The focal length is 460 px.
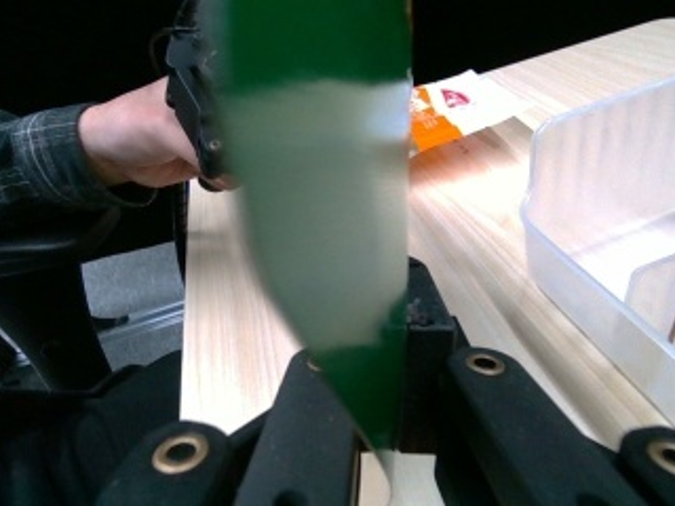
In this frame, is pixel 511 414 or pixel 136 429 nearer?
pixel 511 414

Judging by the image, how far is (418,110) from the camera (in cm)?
44.7

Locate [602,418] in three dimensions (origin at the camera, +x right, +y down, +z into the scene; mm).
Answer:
(122, 77, 212)

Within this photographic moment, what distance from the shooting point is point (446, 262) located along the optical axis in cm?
31.3

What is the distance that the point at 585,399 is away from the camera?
220 mm

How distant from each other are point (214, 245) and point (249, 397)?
16.5 cm

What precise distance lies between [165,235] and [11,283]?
990mm

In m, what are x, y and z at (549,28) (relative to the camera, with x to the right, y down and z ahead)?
(0.399, -0.423, 0.863)

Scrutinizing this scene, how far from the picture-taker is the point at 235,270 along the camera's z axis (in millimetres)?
357

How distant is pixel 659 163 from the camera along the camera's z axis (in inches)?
10.88

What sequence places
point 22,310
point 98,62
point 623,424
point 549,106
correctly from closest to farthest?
point 623,424 → point 22,310 → point 549,106 → point 98,62

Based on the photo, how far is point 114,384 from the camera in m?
0.406

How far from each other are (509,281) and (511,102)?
185 mm

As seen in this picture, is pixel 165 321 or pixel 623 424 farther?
pixel 165 321

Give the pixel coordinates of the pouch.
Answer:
[317,159]

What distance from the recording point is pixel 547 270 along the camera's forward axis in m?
0.249

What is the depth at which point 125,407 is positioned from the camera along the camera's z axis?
361mm

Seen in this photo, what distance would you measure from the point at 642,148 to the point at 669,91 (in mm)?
32
